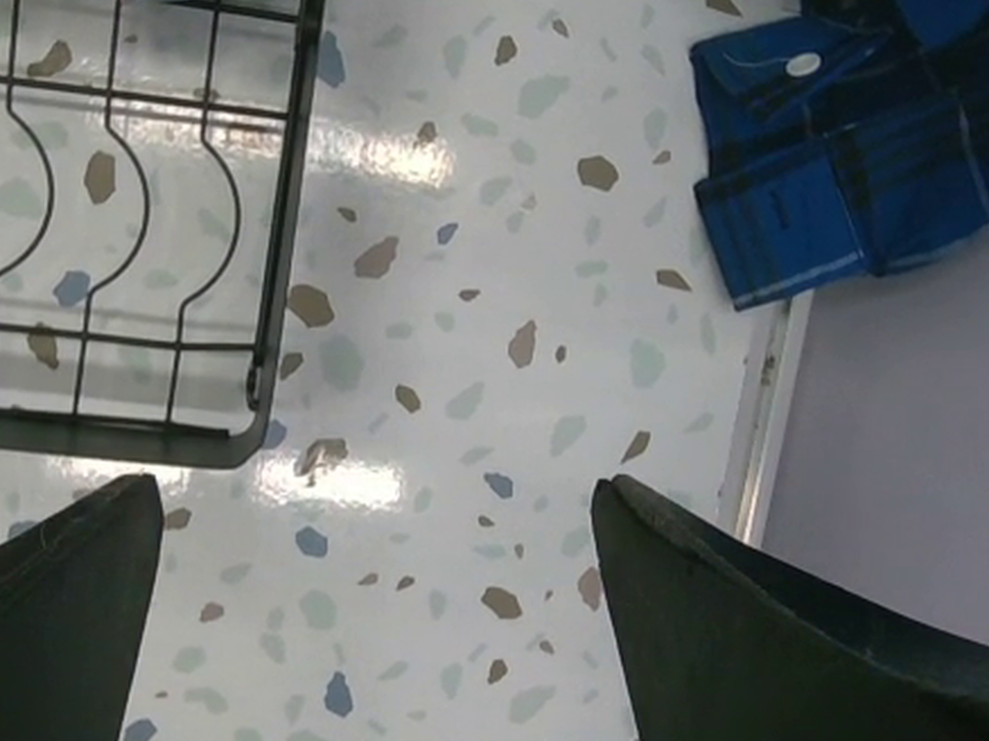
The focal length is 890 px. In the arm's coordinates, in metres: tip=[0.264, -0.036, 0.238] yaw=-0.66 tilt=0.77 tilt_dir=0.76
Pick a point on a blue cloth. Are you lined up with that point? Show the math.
Blue cloth: pixel (877, 125)
Going straight down, the gripper lands at: (299, 363)
Gap right in the image ~ 0.229 m
Gap up in the image ~ 0.098 m
Image right, in the arm's axes = (cos(yaw), sin(yaw)) = (cos(-0.66), sin(-0.66)) = (0.790, -0.613)
Image up, in the arm's axes = (-sin(yaw), cos(yaw)) = (0.613, 0.790)
Move = gap right * image right + gap up * image up = 0.229 * (0.790, -0.613) + 0.098 * (0.613, 0.790) = (0.241, -0.063) m
New position = tip + move = (0.264, -0.036) + (0.241, -0.063) = (0.505, -0.099) m
Length of the move = sqrt(0.241**2 + (-0.063)**2) = 0.249 m
Lined up (within 0.02 m)? 0.249 >= 0.02, so no
